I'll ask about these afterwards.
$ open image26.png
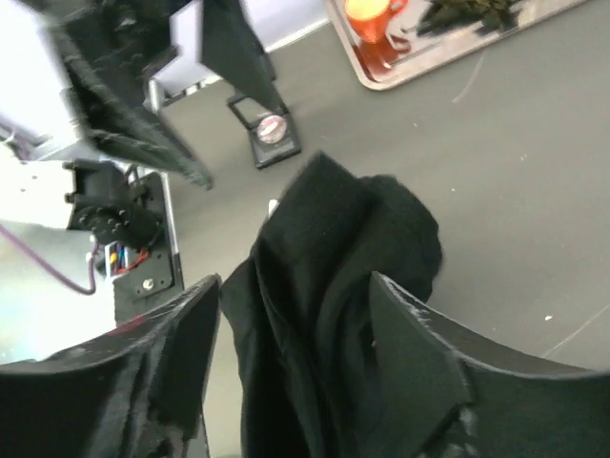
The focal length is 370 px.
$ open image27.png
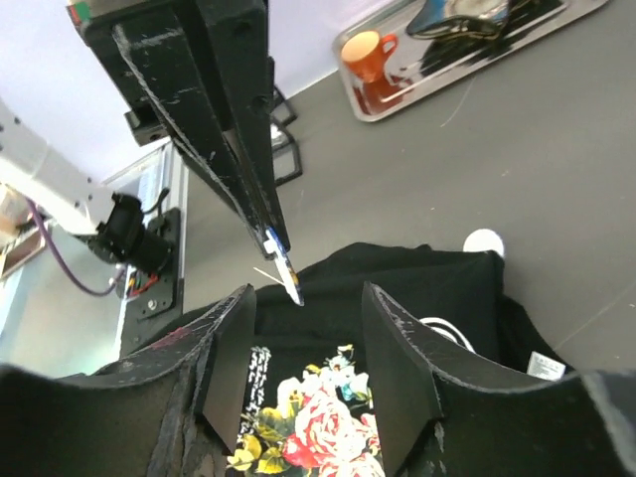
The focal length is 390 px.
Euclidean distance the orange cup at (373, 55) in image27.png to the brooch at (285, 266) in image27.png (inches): 18.7
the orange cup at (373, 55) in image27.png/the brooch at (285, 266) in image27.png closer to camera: brooch
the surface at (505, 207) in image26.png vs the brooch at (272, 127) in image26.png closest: surface at (505, 207) in image26.png
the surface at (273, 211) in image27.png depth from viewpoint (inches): 7.6
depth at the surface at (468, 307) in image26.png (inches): 15.6
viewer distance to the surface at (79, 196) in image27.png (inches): 18.9
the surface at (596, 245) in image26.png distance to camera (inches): 14.9
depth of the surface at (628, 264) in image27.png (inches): 13.1
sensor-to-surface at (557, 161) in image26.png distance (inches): 16.4
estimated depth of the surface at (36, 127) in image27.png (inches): 29.7
